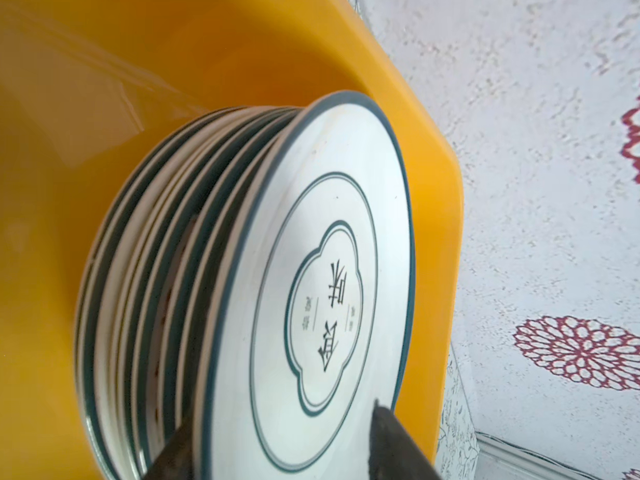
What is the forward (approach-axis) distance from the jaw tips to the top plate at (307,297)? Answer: 47 millimetres.
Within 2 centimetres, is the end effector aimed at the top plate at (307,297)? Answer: Yes.
